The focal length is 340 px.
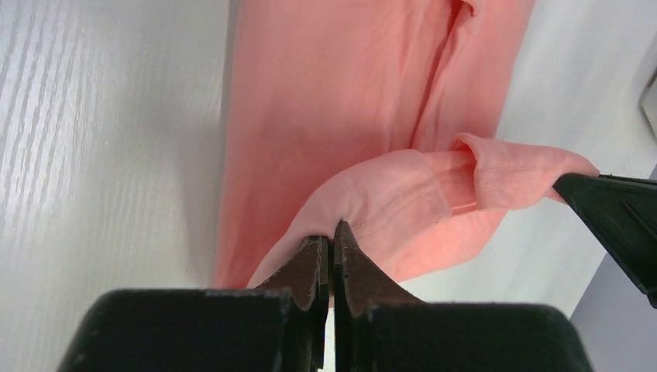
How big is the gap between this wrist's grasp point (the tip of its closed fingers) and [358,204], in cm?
1.6

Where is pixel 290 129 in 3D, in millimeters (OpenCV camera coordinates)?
(-26, -35, 198)

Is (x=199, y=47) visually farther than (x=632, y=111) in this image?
No

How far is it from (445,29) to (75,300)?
10.96 inches

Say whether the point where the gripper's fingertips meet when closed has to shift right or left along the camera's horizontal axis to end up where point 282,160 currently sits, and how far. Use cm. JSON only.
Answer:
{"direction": "left", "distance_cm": 3.0}

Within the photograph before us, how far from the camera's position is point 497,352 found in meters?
0.031

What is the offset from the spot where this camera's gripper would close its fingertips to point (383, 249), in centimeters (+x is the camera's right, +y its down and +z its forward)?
(2.5, 1.1, 1.1)

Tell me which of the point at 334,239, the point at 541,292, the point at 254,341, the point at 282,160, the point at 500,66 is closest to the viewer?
the point at 254,341

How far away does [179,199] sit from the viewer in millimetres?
182

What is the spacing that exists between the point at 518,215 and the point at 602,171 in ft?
0.663

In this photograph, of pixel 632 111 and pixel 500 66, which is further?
pixel 632 111

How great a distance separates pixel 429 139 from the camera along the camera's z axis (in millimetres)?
250

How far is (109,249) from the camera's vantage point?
17.3cm

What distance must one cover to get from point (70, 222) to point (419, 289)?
0.950 ft

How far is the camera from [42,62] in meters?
0.135

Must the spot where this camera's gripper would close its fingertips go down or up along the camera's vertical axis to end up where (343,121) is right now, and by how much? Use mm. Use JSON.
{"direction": "up", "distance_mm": 61}

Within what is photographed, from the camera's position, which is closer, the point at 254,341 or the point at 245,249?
the point at 254,341

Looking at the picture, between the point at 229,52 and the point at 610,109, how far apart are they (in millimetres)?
478

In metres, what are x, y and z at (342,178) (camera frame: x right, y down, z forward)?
(0.004, -0.005, 0.160)

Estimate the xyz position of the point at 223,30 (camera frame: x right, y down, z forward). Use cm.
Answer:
(-5.5, -7.8, 16.4)

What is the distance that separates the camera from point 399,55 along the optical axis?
0.216 meters

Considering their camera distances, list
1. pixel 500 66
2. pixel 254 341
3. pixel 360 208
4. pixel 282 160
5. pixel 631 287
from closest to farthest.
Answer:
pixel 254 341 → pixel 360 208 → pixel 282 160 → pixel 500 66 → pixel 631 287

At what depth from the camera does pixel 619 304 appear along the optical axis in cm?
65.5

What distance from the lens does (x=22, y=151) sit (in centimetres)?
14.1

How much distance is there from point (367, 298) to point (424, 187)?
121 mm

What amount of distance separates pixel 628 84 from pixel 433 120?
357mm

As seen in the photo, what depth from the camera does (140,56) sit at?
151mm
